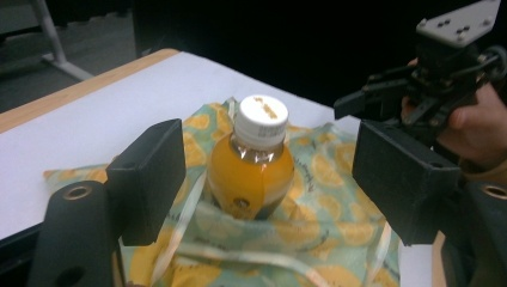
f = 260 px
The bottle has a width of 52mm.
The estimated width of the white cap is 29mm.
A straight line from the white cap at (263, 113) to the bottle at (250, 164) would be 33mm long.
